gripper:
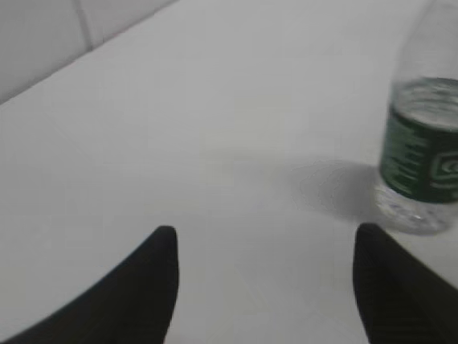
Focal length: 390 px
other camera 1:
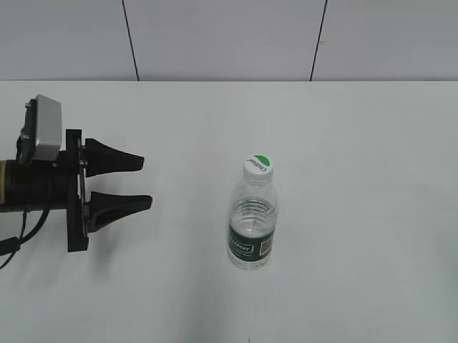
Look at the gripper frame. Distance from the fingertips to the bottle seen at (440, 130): 124 mm.
